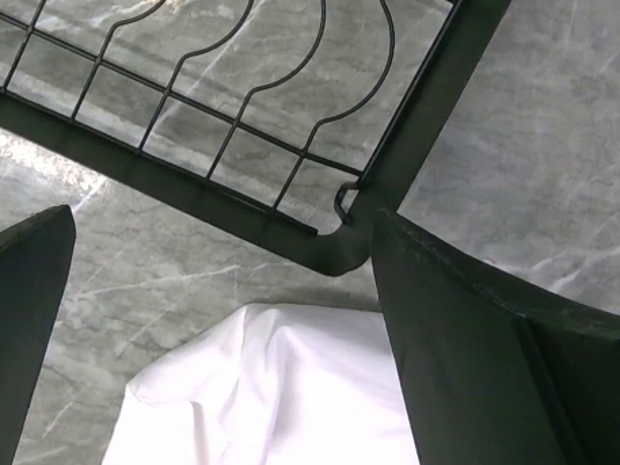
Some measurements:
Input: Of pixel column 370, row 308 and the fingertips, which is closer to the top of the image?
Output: The fingertips
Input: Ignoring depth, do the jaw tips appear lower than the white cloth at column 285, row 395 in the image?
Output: No
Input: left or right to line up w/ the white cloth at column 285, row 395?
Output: Right
